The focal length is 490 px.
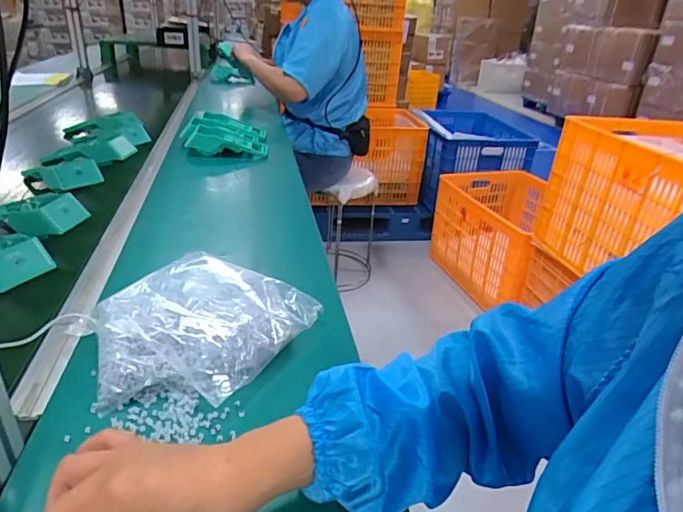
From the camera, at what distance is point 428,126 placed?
238.8cm

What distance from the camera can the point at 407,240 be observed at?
100.99 inches

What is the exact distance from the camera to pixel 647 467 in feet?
0.61

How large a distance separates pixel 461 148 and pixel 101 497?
7.058ft

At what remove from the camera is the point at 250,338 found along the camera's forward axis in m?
0.50

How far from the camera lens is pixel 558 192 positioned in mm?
1507

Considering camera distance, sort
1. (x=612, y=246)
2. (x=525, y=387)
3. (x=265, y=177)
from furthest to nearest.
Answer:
(x=612, y=246) > (x=265, y=177) > (x=525, y=387)

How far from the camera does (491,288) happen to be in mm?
1978

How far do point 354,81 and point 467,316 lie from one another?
1.06 metres

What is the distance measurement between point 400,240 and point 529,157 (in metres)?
0.74

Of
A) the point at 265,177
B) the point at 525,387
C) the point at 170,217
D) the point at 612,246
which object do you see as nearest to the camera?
the point at 525,387

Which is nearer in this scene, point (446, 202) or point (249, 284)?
point (249, 284)

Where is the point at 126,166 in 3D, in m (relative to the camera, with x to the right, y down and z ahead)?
(-0.473, -0.198, 1.076)

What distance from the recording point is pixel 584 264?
4.624 ft

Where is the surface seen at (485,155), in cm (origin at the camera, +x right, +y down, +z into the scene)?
(67.6, -47.3, 229.8)

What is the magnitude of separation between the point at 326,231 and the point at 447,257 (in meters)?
0.63

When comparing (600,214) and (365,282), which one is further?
(365,282)

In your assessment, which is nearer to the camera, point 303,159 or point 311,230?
point 311,230

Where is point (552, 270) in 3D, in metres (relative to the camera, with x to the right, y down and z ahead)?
(0.686, 0.046, 1.593)

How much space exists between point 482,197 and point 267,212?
1.61 meters

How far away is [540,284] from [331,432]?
4.811 ft

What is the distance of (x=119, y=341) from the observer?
478 millimetres

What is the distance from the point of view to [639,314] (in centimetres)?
25.6
